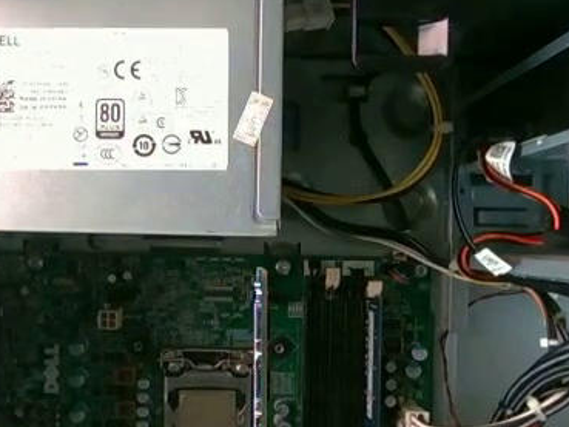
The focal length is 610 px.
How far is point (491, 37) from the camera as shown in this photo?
0.913 feet

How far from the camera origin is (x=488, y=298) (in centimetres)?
34.5

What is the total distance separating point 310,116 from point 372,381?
0.143 meters

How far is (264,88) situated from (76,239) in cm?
18.2

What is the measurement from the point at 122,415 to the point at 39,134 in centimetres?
18.1

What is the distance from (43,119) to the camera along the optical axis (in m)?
0.178

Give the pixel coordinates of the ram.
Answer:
(261, 364)

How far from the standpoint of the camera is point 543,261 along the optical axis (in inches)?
9.47

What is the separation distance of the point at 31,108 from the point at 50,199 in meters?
0.028

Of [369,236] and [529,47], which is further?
[369,236]

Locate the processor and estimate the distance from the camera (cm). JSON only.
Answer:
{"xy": [204, 424], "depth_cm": 31.0}

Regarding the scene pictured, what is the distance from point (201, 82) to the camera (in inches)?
7.21

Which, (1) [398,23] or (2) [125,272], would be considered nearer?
(1) [398,23]

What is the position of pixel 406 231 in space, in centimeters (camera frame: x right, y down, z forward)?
(6.4, 1.0, 33.4)

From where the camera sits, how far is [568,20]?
244 mm

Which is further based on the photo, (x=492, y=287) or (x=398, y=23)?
(x=492, y=287)

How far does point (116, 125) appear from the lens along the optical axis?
0.180m

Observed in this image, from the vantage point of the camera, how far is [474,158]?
1.088 feet

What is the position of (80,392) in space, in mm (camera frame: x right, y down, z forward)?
(-108, 95, 311)
